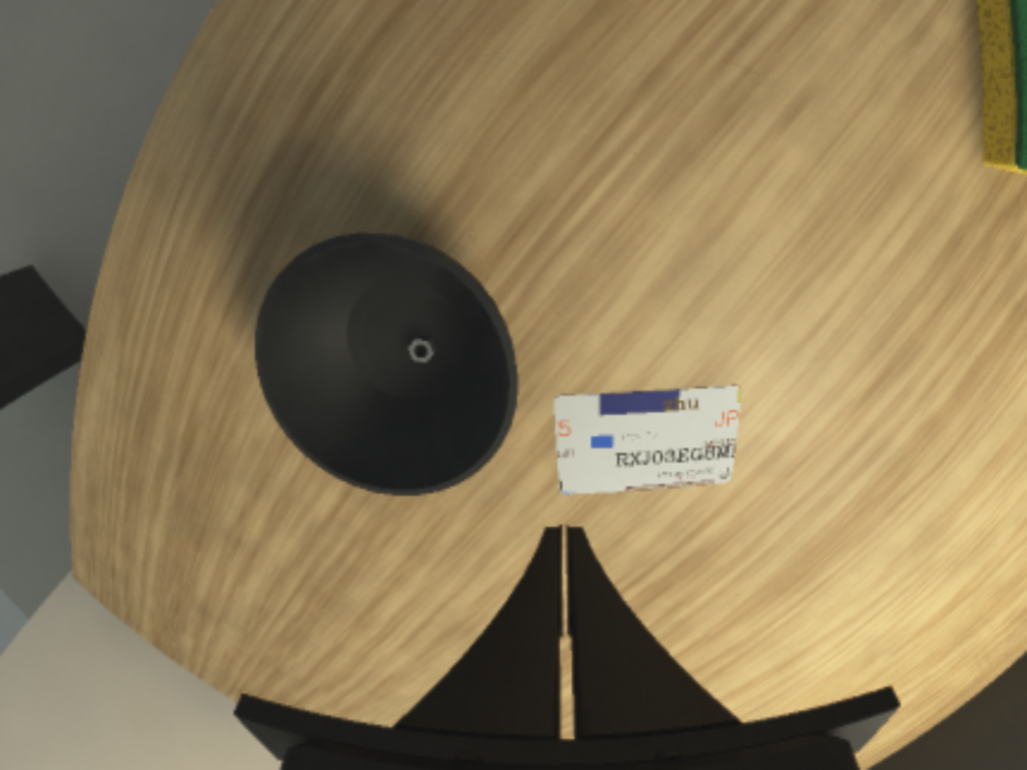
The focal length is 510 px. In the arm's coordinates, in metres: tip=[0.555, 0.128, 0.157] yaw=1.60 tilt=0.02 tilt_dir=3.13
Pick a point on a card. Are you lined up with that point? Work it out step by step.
Card: pixel (646, 439)
Going straight down, the gripper lands at: (562, 398)
Error right in the image ≈ 0.039 m
Error up in the image ≈ -0.022 m
Image right, in the arm's axes = (cos(yaw), sin(yaw)) = (cos(1.60), sin(1.60)) = (-0.029, 1.000)
Image up, in the arm's axes = (-sin(yaw), cos(yaw)) = (-1.000, -0.029)
Move = error right × image right + error up × image up = 0.039 × (-0.029, 1.000) + (-0.022) × (-1.000, -0.029) = (0.021, 0.040) m
Goal = tip + move = (0.555, 0.128) + (0.021, 0.040) = (0.576, 0.168) m
Distance to move = √(0.021² + 0.040²) = 0.045 m
Lined up (within 0.02 m)? 0.045 ≥ 0.02, so no
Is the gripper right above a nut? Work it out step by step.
Nut: pixel (422, 356)
Going straight down, the gripper lands at: (562, 398)
Error right in the image ≈ -0.058 m
Error up in the image ≈ 0.023 m
Image right, in the arm's axes = (cos(yaw), sin(yaw)) = (cos(1.60), sin(1.60)) = (-0.029, 1.000)
Image up, in the arm's axes = (-sin(yaw), cos(yaw)) = (-1.000, -0.029)
Move = error right × image right + error up × image up = -0.058 × (-0.029, 1.000) + 0.023 × (-1.000, -0.029) = (-0.021, -0.059) m
Goal = tip + move = (0.555, 0.128) + (-0.021, -0.059) = (0.534, 0.069) m
Distance to move = √((-0.021)² + (-0.059)²) = 0.063 m
Lined up (within 0.02 m)? 0.063 ≥ 0.02, so no
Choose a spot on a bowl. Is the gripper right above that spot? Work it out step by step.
Bowl: pixel (370, 373)
Going straight down, the gripper lands at: (562, 398)
Error right in the image ≈ -0.085 m
Error up in the image ≈ 0.013 m
Image right, in the arm's axes = (cos(yaw), sin(yaw)) = (cos(1.60), sin(1.60)) = (-0.029, 1.000)
Image up, in the arm's axes = (-sin(yaw), cos(yaw)) = (-1.000, -0.029)
Move = error right × image right + error up × image up = -0.085 × (-0.029, 1.000) + 0.013 × (-1.000, -0.029) = (-0.011, -0.085) m
Goal = tip + move = (0.555, 0.128) + (-0.011, -0.085) = (0.544, 0.043) m
Distance to move = √((-0.011)² + (-0.085)²) = 0.086 m
Lined up (within 0.02 m)? 0.086 ≥ 0.02, so no
